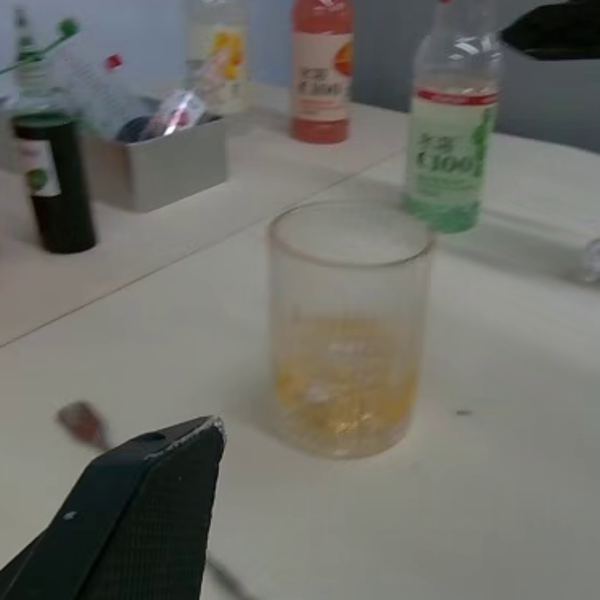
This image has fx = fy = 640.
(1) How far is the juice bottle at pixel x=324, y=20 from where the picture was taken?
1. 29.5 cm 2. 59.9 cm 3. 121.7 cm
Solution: 2.
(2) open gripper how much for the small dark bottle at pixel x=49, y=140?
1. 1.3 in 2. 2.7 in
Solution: 1.
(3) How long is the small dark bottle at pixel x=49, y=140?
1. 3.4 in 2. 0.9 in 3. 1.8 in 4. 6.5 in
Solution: 1.
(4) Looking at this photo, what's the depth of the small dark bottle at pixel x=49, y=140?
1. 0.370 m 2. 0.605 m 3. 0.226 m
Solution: 1.
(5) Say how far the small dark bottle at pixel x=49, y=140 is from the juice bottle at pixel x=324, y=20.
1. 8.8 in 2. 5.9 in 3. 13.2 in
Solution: 3.
